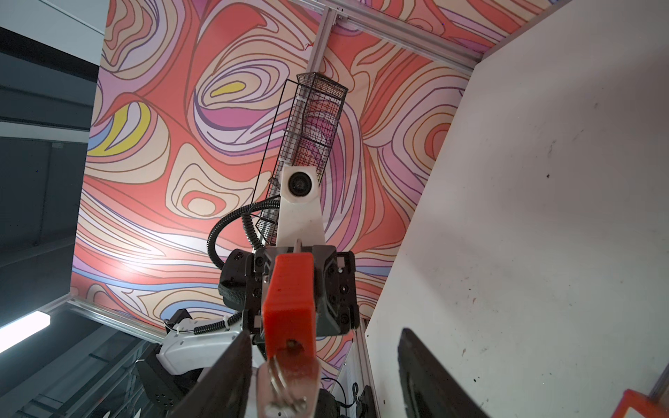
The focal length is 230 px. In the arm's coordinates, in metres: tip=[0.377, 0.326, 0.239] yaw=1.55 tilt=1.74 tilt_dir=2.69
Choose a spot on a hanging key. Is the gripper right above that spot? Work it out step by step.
Hanging key: pixel (286, 376)
Going straight down, the gripper lands at: (318, 342)
Offset right in the image ≈ -0.010 m
Offset up in the image ≈ -0.010 m
Image right, in the arm's axes = (cos(yaw), sin(yaw)) = (cos(1.55), sin(1.55)) = (0.021, 1.000)
Image up, in the arm's axes = (-sin(yaw), cos(yaw)) = (-1.000, 0.021)
Move = offset right × image right + offset up × image up = -0.010 × (0.021, 1.000) + (-0.010) × (-1.000, 0.021) = (0.010, -0.010) m
Target = tip + move = (0.377, 0.326) + (0.010, -0.010) = (0.387, 0.316) m
Distance to move = √(0.010² + (-0.010)²) = 0.014 m
Lined up (within 0.02 m)? 0.014 < 0.02, so yes
